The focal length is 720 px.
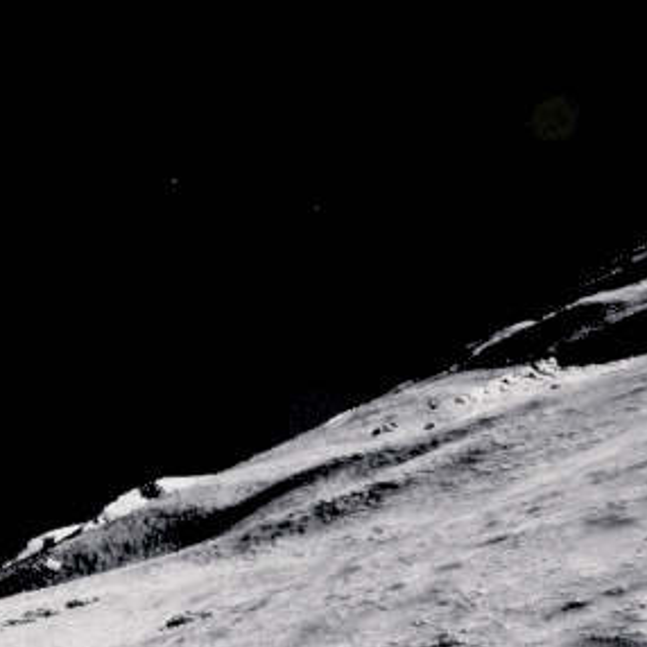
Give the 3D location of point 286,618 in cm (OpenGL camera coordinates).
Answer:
(-40, -446, -1186)

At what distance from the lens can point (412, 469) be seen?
69086 millimetres

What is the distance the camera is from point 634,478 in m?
11.1

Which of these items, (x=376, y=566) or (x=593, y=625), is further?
(x=376, y=566)

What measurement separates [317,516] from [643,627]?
64117 millimetres

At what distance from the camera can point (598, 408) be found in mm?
57465

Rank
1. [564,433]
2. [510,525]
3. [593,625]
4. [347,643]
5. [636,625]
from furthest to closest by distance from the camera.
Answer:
1. [564,433]
2. [510,525]
3. [347,643]
4. [593,625]
5. [636,625]

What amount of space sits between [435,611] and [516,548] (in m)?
1.81

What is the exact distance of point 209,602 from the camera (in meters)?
39.2

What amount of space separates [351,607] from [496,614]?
3.68m

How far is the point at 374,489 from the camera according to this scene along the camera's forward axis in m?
67.4

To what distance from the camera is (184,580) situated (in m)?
59.2

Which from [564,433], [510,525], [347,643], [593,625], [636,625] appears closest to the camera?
[636,625]

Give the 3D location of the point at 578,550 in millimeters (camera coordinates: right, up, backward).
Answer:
(2879, -2517, -7921)

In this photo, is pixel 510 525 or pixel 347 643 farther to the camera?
pixel 510 525

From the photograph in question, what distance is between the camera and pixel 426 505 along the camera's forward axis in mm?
49524

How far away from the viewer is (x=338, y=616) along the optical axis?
10.1m

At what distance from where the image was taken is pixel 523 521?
11.7 meters

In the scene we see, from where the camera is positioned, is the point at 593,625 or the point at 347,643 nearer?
the point at 593,625

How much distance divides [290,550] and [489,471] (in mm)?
16115

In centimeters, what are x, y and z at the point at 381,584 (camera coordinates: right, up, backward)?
(99, -382, -1114)

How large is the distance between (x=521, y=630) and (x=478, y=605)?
1.39m

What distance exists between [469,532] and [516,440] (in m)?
49.6
